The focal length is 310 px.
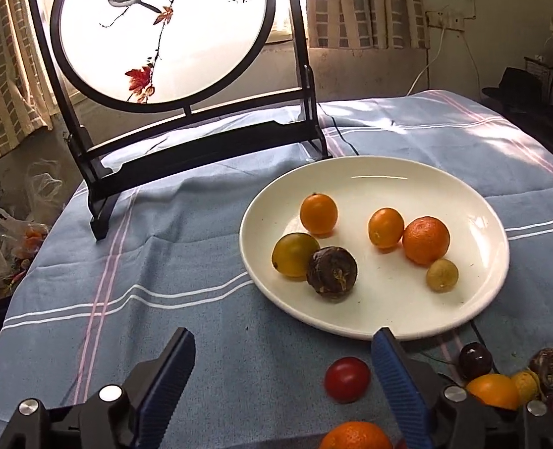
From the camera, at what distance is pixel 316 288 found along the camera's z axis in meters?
0.227

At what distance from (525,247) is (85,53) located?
0.575 meters

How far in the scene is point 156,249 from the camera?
32.0 cm

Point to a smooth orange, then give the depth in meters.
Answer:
[318,213], 0.289 meters

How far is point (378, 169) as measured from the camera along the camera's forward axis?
0.358 m

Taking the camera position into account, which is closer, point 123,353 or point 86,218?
point 123,353

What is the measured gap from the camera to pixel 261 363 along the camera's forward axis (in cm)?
20.4

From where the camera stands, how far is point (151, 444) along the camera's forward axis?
0.062 metres

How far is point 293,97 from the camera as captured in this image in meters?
0.408

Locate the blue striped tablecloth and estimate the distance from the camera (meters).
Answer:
(197, 247), 0.331 meters

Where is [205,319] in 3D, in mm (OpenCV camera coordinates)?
(-62, 81, 250)

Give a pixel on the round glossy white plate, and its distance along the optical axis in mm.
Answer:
[480, 287], 207 mm

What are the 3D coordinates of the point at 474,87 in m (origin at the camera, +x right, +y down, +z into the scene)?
(0.859, -0.633, 1.039)

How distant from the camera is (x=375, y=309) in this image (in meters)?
0.224

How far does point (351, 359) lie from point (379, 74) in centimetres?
114.4

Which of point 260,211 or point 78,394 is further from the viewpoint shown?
point 260,211

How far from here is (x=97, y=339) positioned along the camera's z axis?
9.45 inches

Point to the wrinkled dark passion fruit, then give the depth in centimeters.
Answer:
(331, 272), 22.6 centimeters

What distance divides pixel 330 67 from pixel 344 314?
3.435 ft

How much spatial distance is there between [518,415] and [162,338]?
251 mm

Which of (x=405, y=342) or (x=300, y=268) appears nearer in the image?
(x=405, y=342)
